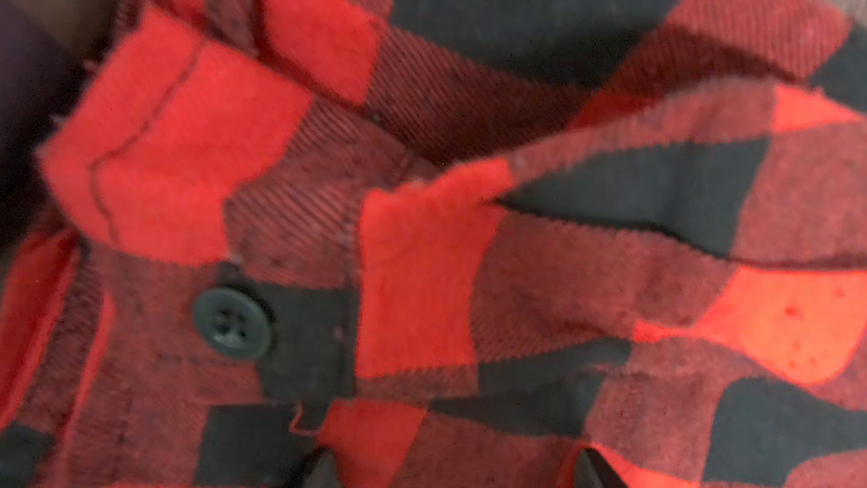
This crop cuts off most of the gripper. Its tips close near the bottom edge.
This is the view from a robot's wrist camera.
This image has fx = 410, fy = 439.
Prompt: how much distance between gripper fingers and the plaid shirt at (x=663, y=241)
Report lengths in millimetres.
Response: approx 66 mm

